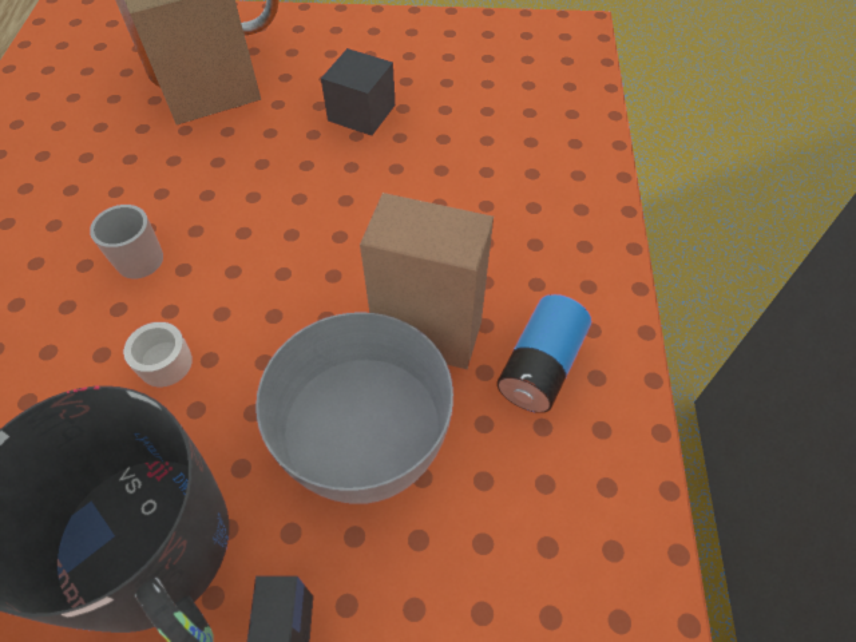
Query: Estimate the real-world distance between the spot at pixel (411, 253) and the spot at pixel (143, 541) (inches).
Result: about 8 inches
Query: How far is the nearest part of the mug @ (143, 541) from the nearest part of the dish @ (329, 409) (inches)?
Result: about 1 inch
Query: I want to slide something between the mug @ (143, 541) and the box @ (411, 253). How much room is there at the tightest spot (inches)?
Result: about 4 inches
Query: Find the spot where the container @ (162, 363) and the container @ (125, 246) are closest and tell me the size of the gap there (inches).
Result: about 2 inches
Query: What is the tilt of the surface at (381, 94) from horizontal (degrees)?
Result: about 90 deg
